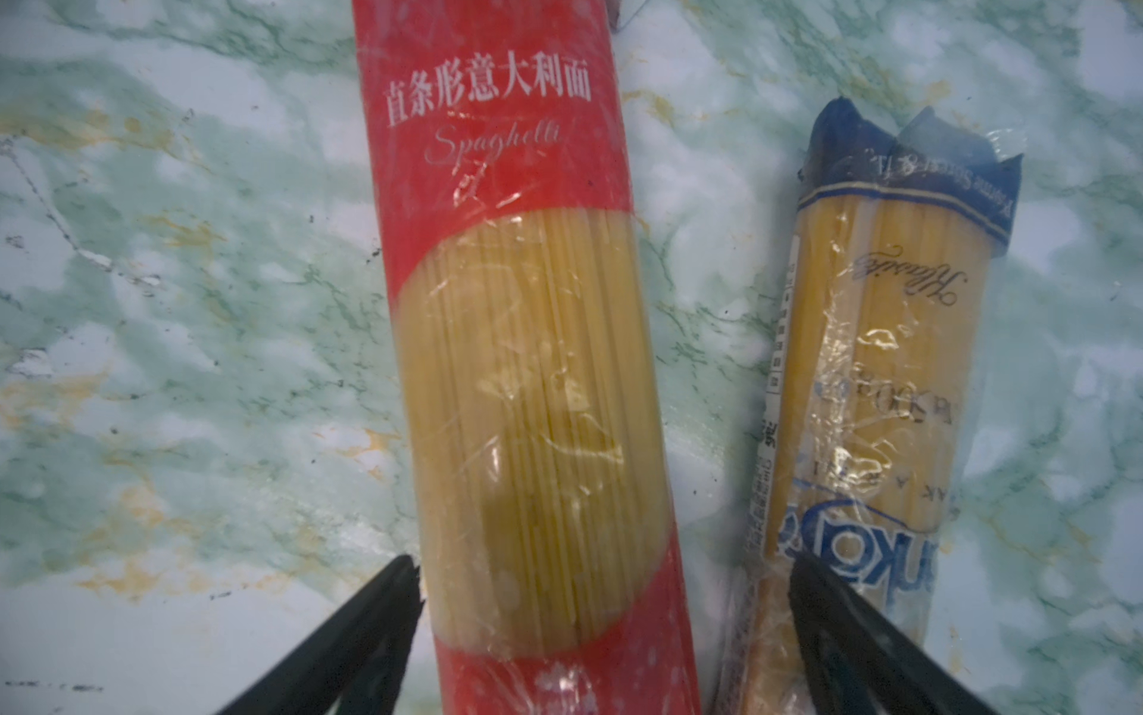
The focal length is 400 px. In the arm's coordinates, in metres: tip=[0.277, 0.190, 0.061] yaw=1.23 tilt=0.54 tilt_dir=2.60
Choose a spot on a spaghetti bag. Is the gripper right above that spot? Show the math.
Spaghetti bag: at (549, 542)
Spot straight below the gripper: (590, 548)
Gap right in the picture ≈ -0.010 m
Gap up in the picture ≈ 0.003 m
Picture right, in the arm's axes = (cos(yaw), sin(yaw)) = (cos(1.23), sin(1.23)) = (0.334, 0.942)
Picture up, in the arm's axes = (-sin(yaw), cos(yaw)) = (-0.942, 0.334)
Move = gap right × picture right + gap up × picture up = -0.010 × (0.334, 0.942) + 0.003 × (-0.942, 0.334) = (-0.006, -0.008) m
Target = tip + move = (0.277, 0.190) + (-0.006, -0.008) = (0.271, 0.182) m
Distance to move = √((-0.006)² + (-0.008)²) = 0.010 m
Lined up (within 0.02 m)? 0.010 < 0.02, so yes
